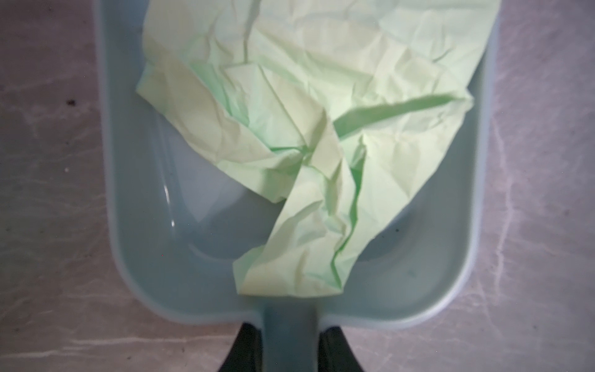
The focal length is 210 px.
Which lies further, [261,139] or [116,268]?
[116,268]

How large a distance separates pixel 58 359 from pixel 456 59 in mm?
212

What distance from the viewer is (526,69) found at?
0.265 ft

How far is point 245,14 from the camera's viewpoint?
63 millimetres

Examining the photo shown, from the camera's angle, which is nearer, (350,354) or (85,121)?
(350,354)

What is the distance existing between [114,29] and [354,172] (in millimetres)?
99

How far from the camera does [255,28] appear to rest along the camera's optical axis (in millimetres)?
63

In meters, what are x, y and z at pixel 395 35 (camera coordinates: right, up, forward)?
(0.031, 0.041, 0.061)

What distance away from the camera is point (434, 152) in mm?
63

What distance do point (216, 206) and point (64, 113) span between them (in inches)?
2.86

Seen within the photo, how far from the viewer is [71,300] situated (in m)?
0.101

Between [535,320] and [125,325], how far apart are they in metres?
0.196

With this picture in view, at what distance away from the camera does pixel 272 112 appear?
6.7 cm

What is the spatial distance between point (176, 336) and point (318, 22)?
13.8cm

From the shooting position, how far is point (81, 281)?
0.099 meters

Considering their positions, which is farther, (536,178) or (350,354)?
(536,178)

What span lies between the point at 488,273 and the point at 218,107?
13.2cm

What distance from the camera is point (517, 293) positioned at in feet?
0.313

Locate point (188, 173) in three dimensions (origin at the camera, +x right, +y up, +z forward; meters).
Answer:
(-0.043, 0.004, 0.089)

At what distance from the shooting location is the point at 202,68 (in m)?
0.067

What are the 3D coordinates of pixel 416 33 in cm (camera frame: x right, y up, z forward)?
(3.7, 4.1, 6.2)
